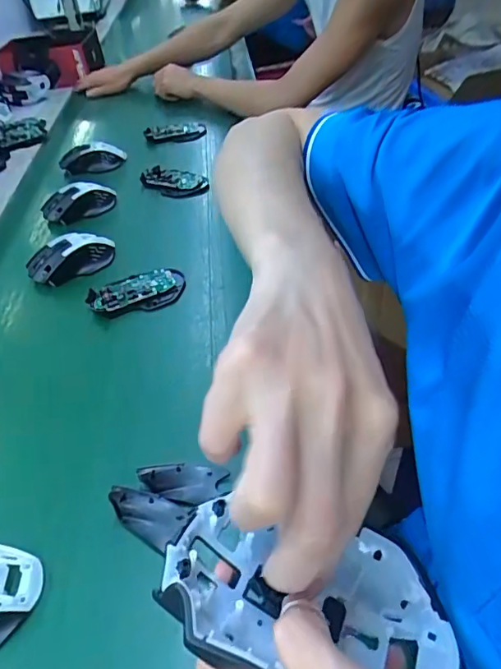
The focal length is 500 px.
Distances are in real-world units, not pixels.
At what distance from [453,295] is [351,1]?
2.467ft

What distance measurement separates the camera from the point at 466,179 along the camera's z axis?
0.28 meters

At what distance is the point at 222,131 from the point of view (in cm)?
90.2

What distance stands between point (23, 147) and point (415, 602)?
1053mm

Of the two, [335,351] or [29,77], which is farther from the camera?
[29,77]

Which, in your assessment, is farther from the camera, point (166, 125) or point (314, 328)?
point (166, 125)

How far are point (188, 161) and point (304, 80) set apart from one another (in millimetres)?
246

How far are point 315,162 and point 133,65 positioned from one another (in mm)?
919

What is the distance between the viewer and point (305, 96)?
89.9 cm

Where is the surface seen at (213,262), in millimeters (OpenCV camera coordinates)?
(-46, -91, 635)

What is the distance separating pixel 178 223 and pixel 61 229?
174 millimetres

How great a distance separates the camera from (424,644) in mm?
197

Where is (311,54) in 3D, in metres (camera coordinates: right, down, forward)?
(0.103, -0.473, 0.848)

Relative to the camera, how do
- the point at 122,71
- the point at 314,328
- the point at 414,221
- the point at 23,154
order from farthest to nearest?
1. the point at 122,71
2. the point at 23,154
3. the point at 414,221
4. the point at 314,328

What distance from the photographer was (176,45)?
3.379 ft

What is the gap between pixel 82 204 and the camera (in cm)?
74.7

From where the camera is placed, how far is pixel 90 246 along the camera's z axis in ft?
2.11

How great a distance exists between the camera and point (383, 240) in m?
0.33

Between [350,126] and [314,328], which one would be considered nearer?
[314,328]

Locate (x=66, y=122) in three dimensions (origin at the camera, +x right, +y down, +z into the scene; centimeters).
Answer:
(-39.2, -45.1, 106.5)

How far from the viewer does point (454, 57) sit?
2.37m

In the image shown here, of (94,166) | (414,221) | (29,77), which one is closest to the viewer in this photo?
(414,221)
